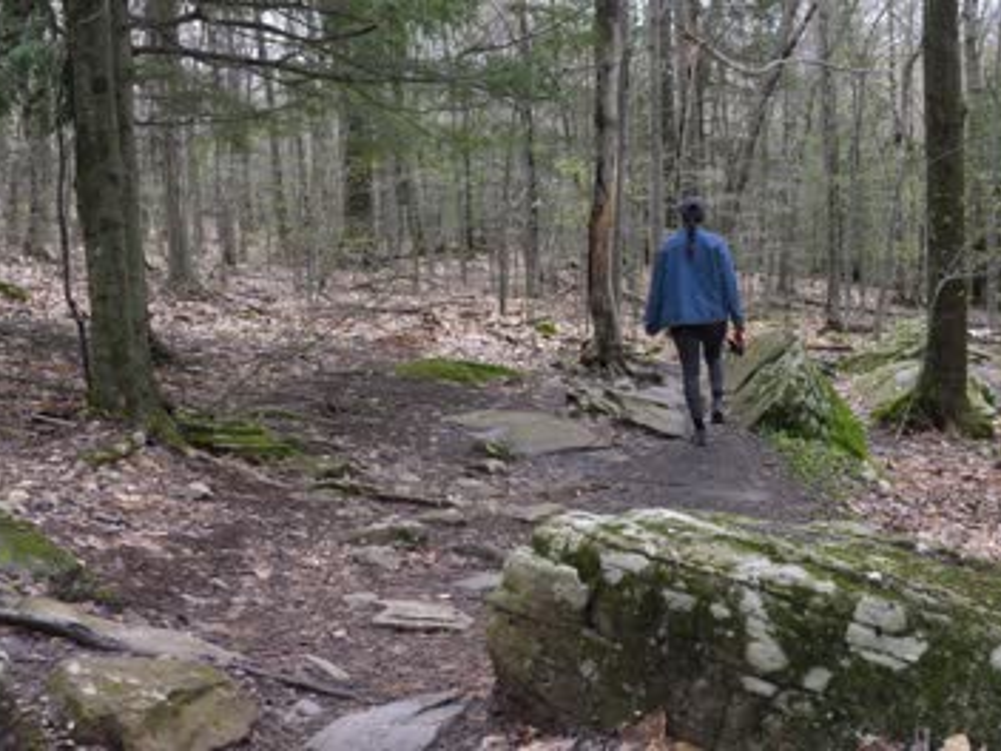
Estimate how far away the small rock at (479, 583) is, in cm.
600.0
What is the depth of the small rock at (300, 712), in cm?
410.9
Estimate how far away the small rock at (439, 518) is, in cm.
703.5
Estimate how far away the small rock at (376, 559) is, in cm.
617.6
